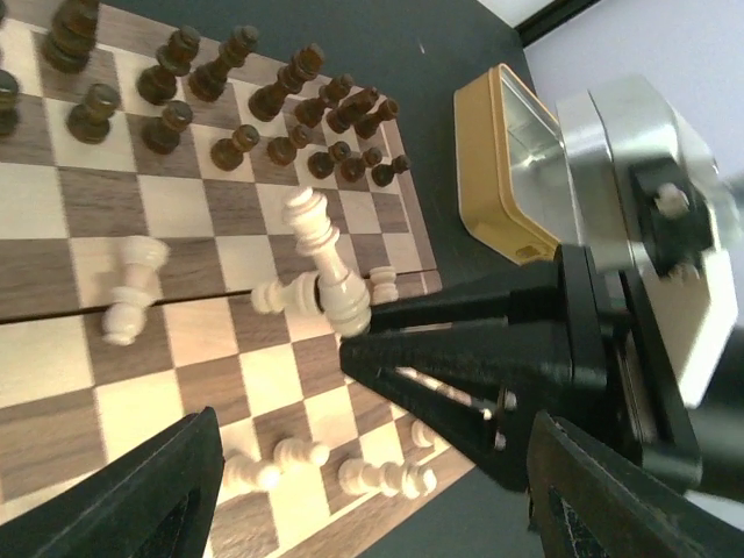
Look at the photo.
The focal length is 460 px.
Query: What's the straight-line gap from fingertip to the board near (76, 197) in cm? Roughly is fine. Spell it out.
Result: sixteen centimetres
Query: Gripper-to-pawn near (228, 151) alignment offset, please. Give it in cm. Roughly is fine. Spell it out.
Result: seven centimetres to the left / three centimetres up
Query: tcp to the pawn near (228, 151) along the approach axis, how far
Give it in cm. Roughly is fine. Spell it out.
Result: sixteen centimetres
